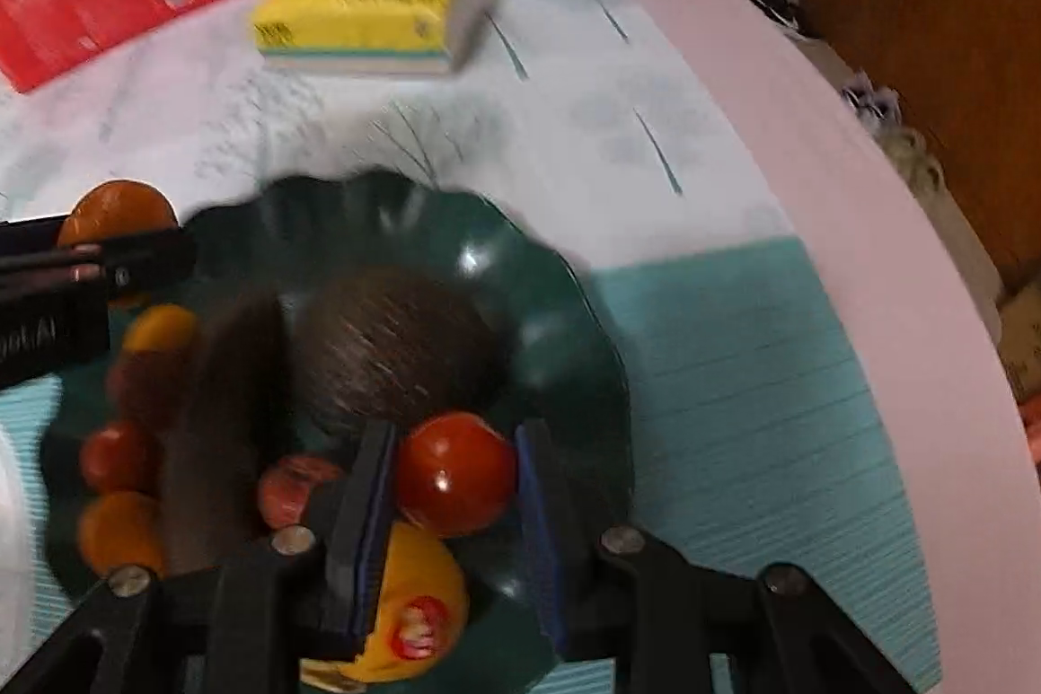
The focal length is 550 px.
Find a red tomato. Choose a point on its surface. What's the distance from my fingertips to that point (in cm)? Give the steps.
Where the fingertips would meet: pixel (459, 443), depth ~ 12.9 cm
Red tomato: pixel (454, 467), depth ~ 11.1 cm
Forward = object depth - fingertip depth = 11.1 - 12.9 = -1.8 cm
Right of the fingertips ~ -0.1 cm
Down from the fingertips ~ 0.0 cm
Total distance = sqrt(forward**2 + right**2 + down**2) = sqrt((-1.8)**2 + (-0.1)**2 + 0.0**2) = 1.8 cm
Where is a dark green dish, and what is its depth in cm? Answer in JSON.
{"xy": [305, 232], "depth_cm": 24.2}
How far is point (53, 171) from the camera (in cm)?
32.4
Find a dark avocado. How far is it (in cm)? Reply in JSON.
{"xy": [395, 346], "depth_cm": 15.5}
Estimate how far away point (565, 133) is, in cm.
28.4
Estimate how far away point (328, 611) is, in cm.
6.8
